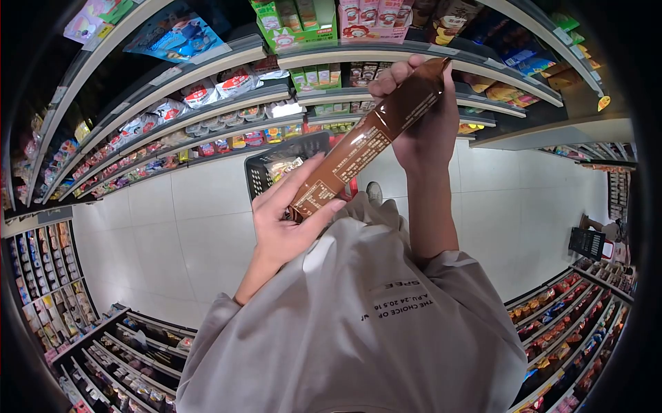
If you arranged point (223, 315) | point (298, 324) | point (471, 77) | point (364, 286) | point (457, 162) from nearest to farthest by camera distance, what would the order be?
point (298, 324) → point (364, 286) → point (223, 315) → point (471, 77) → point (457, 162)

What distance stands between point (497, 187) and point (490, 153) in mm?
306

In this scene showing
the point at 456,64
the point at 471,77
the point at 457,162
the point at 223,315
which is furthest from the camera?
the point at 457,162

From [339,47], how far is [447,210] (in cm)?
46.6

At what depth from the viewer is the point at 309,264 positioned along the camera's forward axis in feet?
1.076

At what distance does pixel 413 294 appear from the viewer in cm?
22.7

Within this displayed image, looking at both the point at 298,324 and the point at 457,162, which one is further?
the point at 457,162

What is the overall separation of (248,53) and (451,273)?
1.951ft

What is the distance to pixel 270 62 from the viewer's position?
1.756ft

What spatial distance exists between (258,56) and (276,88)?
0.789ft

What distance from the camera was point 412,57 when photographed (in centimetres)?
14.2

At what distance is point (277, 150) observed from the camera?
1.007m

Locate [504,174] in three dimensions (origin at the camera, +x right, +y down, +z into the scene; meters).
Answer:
(1.704, -0.397, 1.369)

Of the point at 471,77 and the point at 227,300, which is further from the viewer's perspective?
the point at 471,77

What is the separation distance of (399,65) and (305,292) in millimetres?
294

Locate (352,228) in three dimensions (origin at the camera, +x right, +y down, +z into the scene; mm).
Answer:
(57, 19, 368)

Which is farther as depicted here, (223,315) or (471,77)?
(471,77)

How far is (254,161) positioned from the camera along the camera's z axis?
1026mm

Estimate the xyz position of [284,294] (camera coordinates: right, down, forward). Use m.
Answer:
(-0.050, 0.108, 0.281)

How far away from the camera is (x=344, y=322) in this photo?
0.227 meters

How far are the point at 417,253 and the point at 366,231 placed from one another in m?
0.100

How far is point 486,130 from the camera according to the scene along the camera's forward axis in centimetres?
100.9

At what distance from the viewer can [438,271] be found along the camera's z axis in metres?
0.296
